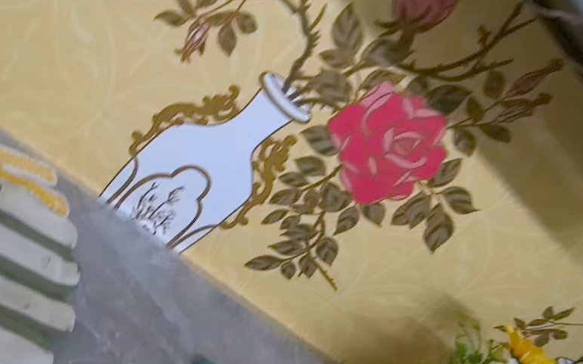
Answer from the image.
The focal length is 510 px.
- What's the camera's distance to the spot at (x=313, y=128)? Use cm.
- ~53.2 cm.
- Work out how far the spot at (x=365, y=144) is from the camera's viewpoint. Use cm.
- ~55.2 cm.
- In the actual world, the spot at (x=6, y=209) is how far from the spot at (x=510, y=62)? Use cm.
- ~44.9 cm.
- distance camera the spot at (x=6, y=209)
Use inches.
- ~14.8 in.
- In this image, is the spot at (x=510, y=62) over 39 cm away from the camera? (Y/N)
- Y.
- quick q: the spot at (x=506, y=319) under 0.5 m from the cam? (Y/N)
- N.
